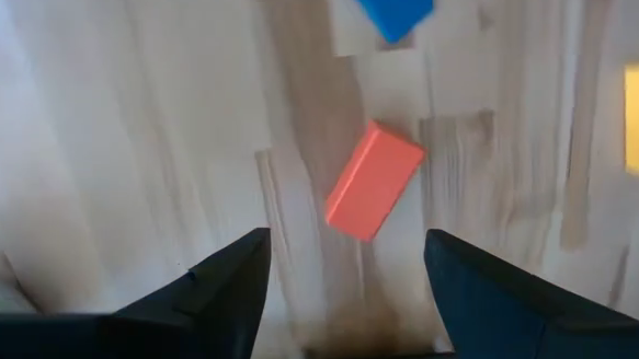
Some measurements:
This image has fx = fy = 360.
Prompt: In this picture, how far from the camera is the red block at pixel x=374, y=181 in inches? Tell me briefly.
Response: 7.6 in from the camera.

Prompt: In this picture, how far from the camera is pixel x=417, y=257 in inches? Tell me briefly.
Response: 9.4 in from the camera.

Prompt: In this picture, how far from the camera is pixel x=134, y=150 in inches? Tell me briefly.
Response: 8.7 in from the camera.

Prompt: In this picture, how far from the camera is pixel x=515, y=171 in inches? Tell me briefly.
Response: 8.6 in from the camera.

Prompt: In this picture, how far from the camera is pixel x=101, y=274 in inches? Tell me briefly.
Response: 9.9 in from the camera.

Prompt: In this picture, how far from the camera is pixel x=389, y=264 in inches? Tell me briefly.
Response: 9.5 in from the camera.

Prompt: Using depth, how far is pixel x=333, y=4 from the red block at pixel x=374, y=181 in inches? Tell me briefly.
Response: About 3.8 in apart.

